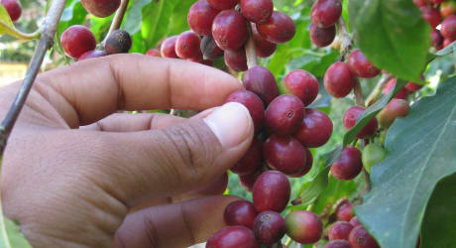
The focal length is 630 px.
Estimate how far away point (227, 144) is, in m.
0.19
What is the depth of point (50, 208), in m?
0.16
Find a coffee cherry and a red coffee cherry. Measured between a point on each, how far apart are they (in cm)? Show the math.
Coffee cherry: at (285, 155), depth ≈ 19.6 cm
Red coffee cherry: at (229, 30), depth ≈ 20.7 cm
Offset across the image ≈ 4.4 cm
Depth offset = 20.7 − 19.6 = 1.1 cm
Straight-line distance = √(offset across the image² + depth offset²) = √(4.4² + 1.1²) = 4.5 cm
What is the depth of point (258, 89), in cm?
20.6
